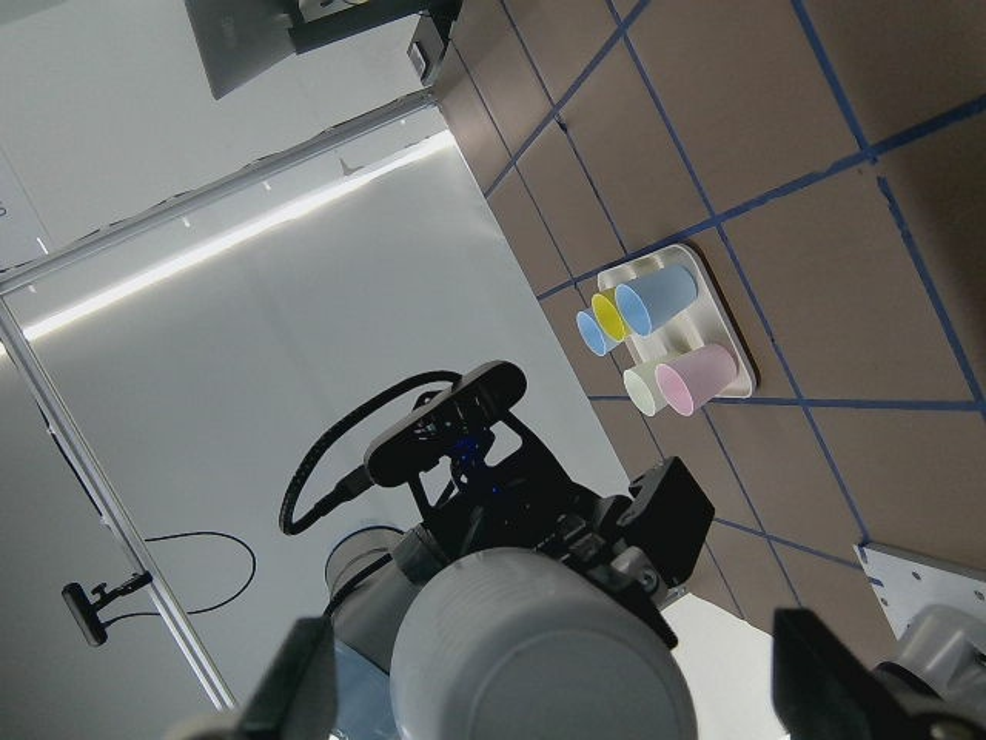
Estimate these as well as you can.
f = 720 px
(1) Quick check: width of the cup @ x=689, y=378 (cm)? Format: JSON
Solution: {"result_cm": 6.4}
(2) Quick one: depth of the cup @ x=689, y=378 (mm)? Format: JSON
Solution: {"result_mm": 900}
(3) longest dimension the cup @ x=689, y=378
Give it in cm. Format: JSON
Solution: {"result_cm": 10.0}
